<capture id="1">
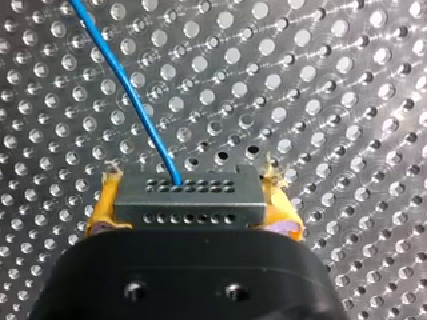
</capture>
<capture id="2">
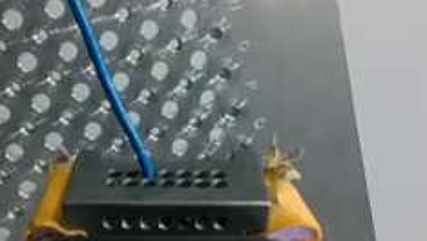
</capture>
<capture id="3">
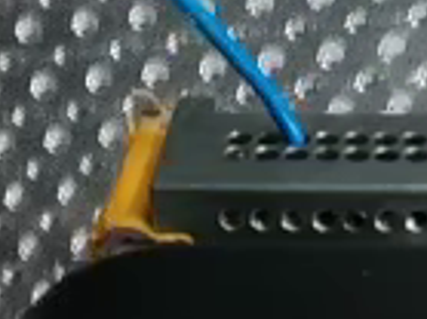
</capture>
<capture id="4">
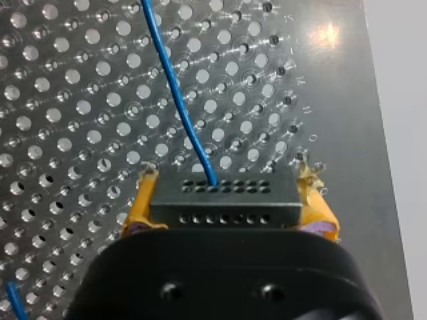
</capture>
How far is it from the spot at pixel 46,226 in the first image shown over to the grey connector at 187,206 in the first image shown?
Approx. 0.210 m.
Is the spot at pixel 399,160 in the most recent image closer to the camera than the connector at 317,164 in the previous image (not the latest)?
No.
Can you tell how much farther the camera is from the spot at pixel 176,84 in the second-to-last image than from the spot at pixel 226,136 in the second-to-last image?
Approx. 0.190 m.
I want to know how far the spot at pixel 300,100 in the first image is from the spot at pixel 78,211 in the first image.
Approx. 0.168 m.
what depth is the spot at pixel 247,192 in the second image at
Approx. 0.118 m.
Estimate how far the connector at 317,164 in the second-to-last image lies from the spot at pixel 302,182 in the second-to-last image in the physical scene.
Approx. 0.004 m.
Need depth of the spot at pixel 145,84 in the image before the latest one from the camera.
Approx. 0.316 m.
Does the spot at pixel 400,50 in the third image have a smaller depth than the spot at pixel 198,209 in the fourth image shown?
No.
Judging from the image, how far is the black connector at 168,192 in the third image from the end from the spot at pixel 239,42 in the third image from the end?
Approx. 0.163 m.
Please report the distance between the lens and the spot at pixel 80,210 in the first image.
Approx. 0.277 m.
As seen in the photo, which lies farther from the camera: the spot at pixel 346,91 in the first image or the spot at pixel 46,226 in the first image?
The spot at pixel 46,226 in the first image.
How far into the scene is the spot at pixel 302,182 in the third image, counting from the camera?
Approx. 0.113 m.
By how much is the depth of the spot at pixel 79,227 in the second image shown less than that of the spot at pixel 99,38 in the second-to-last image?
0.198 m.
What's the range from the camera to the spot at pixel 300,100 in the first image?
Approx. 0.239 m.
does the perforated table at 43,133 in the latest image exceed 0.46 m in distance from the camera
No.
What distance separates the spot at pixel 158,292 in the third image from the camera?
Approx. 0.084 m.
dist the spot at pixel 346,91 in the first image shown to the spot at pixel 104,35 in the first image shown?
Approx. 0.145 m.
